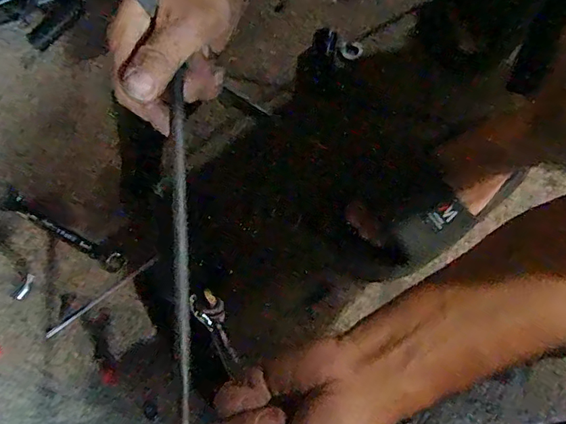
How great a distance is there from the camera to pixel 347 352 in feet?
0.925

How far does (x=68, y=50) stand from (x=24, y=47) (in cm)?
5.3

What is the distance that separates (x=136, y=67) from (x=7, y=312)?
1.234 feet

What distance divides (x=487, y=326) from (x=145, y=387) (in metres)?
0.372

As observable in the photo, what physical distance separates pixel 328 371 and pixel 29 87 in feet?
1.712

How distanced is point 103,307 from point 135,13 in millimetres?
342

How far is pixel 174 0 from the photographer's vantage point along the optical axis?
0.276 m

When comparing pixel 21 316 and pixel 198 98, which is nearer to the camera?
pixel 198 98

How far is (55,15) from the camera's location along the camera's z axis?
59.0cm

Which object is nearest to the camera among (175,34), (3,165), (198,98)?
(175,34)

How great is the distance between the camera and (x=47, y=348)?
517 millimetres

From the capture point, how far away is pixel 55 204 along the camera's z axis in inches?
22.08

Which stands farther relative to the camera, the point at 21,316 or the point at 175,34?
the point at 21,316

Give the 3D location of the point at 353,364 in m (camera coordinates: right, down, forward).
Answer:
(0.040, 0.087, 0.277)

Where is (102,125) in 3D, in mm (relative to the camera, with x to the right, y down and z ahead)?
(-217, -104, 582)

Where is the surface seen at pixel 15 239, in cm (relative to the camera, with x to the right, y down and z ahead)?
(-30.2, 3.1, 54.4)

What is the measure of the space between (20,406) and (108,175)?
26.3cm

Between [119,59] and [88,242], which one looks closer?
[119,59]

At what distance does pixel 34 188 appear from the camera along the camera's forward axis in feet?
1.852

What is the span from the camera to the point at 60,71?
596 mm

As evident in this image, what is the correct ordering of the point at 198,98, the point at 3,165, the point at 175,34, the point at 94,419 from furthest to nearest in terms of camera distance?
the point at 3,165 > the point at 94,419 > the point at 198,98 > the point at 175,34

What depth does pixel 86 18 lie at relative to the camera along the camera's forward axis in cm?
60.0

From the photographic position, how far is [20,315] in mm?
521
